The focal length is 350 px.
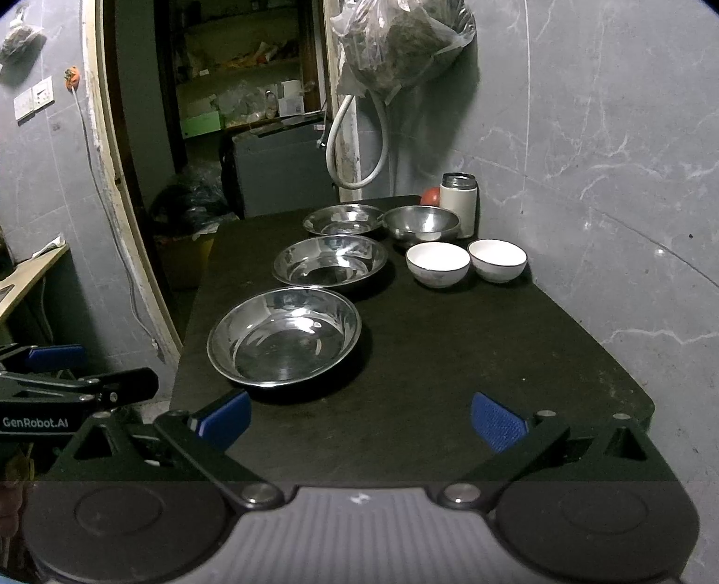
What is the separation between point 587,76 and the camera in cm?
26.5

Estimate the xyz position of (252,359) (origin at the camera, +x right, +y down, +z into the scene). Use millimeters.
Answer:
(-115, 72, 352)

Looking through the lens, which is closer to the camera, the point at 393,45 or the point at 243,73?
the point at 393,45

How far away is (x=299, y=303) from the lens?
0.412 metres

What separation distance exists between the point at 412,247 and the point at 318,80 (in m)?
1.833

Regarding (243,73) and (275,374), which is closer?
(275,374)

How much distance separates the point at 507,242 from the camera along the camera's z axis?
19.14 inches

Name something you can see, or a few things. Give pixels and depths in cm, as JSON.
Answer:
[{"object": "steel bowl", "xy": [421, 222], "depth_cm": 57.9}]

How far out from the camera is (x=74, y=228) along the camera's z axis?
2.617ft

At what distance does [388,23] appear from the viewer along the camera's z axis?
1.434ft

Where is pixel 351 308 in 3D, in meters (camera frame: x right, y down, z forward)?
(-0.009, 0.018, 0.380)

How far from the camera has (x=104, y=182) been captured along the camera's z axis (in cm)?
78.0

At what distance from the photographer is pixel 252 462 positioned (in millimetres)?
251

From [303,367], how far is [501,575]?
32.2cm

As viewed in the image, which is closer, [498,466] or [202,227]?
[498,466]

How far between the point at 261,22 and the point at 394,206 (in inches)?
69.91

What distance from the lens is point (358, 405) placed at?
302 mm

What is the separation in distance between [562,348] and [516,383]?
86 mm
